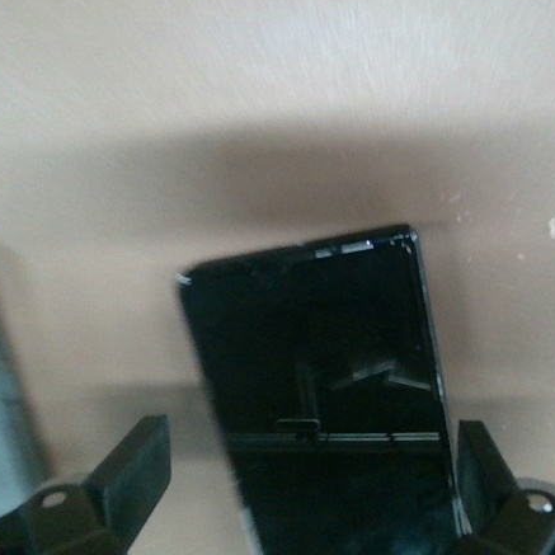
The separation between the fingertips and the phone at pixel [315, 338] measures 3.6 centimetres.
